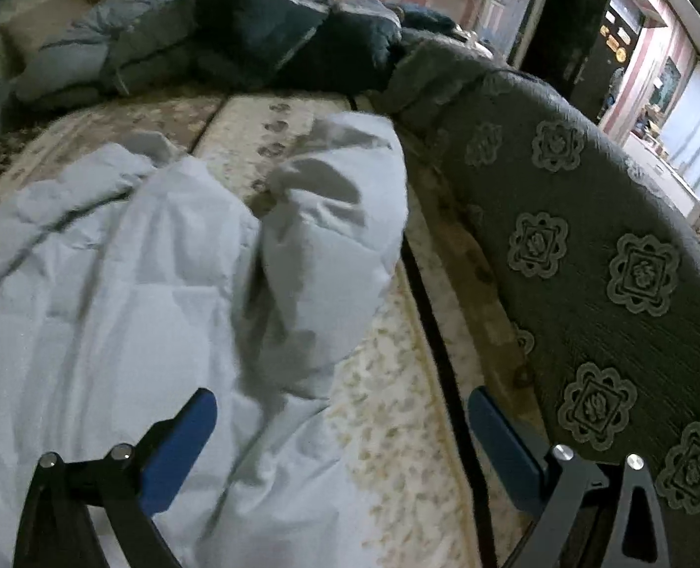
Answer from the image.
I'd like the distance from the camera to the spot at 510,425. (in centimetres) Tell me briefly.
Answer:
Seen from the camera, the spot at 510,425 lies at a depth of 7.8 centimetres.
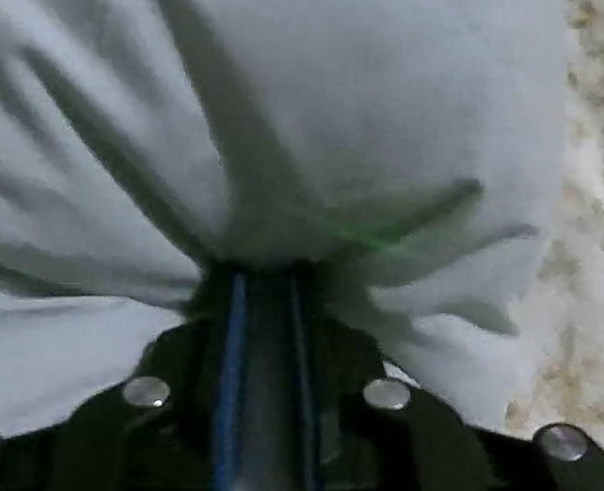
I'd like the distance from the camera to the spot at 209,482. (in centimetres) Tell me briefly.
Answer:
Seen from the camera, the spot at 209,482 lies at a depth of 6.9 centimetres.
